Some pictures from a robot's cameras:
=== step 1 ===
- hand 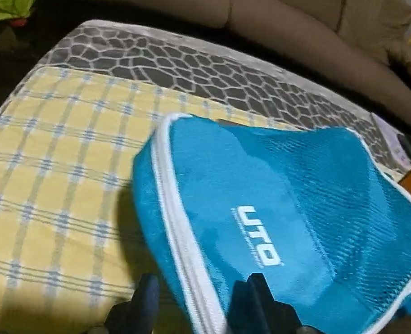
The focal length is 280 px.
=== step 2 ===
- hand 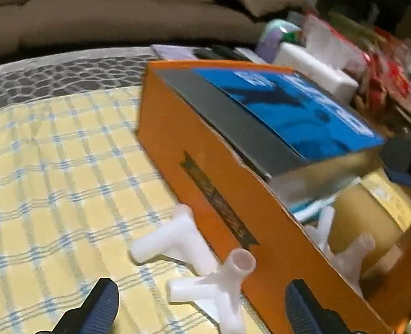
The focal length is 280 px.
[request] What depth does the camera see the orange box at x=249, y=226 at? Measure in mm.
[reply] 174
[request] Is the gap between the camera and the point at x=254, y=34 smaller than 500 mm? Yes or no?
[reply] No
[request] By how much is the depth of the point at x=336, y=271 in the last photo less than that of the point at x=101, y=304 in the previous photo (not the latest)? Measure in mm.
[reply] 27
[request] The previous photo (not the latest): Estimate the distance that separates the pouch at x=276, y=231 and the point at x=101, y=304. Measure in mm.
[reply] 115
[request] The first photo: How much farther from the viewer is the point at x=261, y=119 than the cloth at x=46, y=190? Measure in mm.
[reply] 160
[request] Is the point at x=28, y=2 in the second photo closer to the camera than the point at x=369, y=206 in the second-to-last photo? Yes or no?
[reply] No
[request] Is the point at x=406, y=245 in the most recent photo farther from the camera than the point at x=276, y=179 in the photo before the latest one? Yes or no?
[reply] Yes
